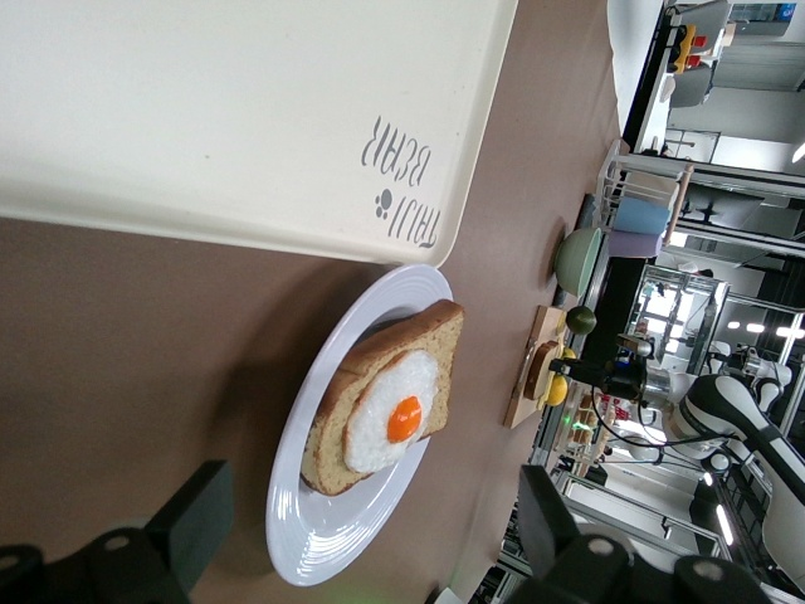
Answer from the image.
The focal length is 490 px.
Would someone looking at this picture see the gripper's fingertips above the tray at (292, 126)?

no

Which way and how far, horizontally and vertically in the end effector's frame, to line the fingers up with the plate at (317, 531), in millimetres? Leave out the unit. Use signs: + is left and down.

(+47, +93)

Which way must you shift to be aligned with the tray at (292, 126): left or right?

left

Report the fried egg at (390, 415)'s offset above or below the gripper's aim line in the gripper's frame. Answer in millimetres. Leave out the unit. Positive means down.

+21

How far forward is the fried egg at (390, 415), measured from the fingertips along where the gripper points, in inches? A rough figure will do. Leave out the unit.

6

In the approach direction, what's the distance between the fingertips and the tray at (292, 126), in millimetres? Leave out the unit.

72

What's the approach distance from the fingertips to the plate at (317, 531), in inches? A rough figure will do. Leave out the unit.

5

